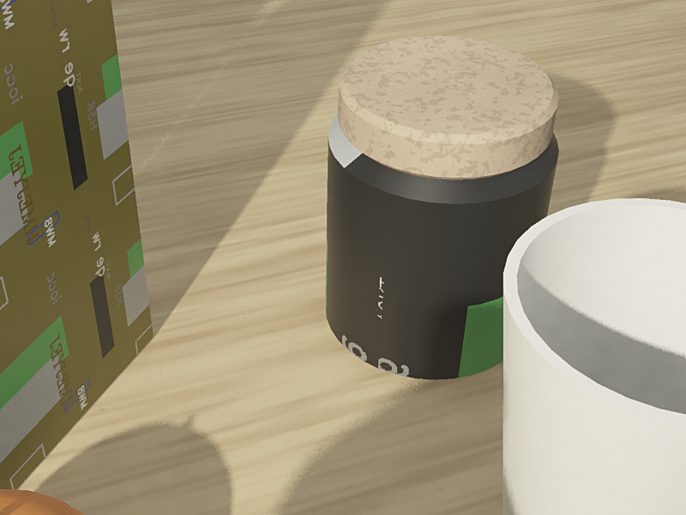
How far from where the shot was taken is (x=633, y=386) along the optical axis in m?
0.28

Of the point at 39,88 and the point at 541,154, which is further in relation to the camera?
the point at 541,154

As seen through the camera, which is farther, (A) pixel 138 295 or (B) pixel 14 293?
(A) pixel 138 295

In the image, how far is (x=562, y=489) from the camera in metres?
0.22

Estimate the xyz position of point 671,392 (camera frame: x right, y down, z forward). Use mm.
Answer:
(90, 37, 272)

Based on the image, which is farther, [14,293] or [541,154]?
[541,154]

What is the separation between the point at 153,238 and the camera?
0.39 metres

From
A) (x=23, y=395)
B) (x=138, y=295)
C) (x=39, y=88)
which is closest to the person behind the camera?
(x=39, y=88)

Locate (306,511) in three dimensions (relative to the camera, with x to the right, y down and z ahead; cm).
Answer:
(-1.1, 7.5, 29.0)

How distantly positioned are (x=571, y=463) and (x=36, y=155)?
0.15 metres

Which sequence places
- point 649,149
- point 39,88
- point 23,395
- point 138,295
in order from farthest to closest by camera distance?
point 649,149 → point 138,295 → point 23,395 → point 39,88

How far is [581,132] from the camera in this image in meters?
0.47

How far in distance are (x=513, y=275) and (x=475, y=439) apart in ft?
0.34

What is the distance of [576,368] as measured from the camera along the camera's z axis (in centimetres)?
27.3

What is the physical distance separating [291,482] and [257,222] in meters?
0.13

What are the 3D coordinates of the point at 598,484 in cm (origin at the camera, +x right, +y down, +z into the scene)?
(5.5, 4.9, 21.3)

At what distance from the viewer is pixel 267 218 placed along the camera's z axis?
1.330 feet

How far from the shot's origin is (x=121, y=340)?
326mm

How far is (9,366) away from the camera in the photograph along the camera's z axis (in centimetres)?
27.3

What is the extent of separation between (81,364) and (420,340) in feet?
0.35

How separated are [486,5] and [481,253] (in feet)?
1.05

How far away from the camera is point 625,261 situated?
257 millimetres

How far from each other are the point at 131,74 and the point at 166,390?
226mm
